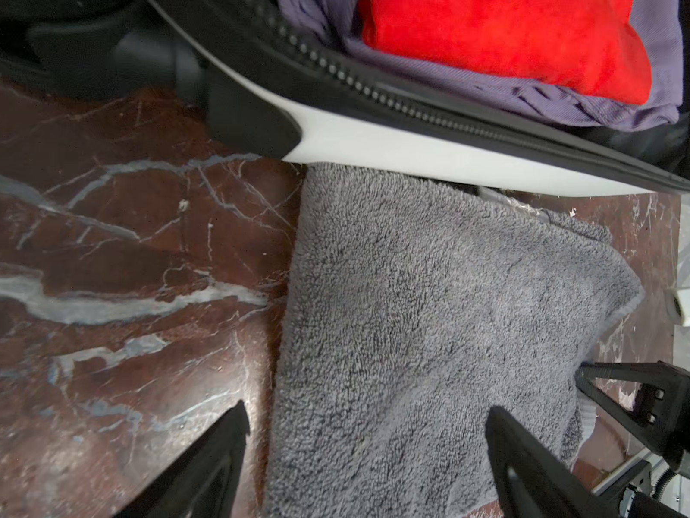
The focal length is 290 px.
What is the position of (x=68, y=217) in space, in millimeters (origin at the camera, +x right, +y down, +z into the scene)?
(-104, -15, 118)

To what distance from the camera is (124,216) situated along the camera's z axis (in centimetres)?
12.6

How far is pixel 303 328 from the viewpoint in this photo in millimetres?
140

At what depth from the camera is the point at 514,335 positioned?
20.7 centimetres

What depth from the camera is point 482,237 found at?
183 millimetres

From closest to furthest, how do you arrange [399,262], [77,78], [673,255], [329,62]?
[329,62]
[77,78]
[399,262]
[673,255]

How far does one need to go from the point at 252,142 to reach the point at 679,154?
304 millimetres

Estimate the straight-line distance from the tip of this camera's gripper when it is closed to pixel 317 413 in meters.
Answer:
0.054

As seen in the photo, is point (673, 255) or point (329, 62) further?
point (673, 255)

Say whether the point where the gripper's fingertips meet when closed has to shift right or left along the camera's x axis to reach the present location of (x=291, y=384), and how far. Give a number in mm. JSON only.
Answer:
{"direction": "left", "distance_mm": 31}

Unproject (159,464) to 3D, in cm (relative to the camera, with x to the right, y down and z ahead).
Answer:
(-8.1, 8.4, 13.4)

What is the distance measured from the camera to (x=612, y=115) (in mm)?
195

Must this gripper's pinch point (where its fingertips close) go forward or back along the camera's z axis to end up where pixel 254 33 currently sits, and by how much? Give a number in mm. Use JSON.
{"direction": "back", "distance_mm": 44}

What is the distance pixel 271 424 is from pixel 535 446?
114 mm

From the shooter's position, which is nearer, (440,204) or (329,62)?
(329,62)

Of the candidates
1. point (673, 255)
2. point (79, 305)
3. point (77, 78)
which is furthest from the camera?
point (673, 255)

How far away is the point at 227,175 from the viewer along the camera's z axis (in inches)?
5.62

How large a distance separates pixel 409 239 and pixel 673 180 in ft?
0.475

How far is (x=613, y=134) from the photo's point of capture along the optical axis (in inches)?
8.44

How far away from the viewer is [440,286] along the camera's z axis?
172 mm

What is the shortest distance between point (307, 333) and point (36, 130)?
4.89 inches

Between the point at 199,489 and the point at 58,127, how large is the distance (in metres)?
0.129

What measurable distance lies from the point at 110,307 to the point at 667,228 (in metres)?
0.728

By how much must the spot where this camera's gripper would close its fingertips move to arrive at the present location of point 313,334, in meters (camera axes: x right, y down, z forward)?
(-0.021, -0.017, 0.047)

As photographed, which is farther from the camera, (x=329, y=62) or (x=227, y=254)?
(x=227, y=254)

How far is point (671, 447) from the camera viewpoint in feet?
0.715

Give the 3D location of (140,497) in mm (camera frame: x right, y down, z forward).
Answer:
(-43, 47, 64)
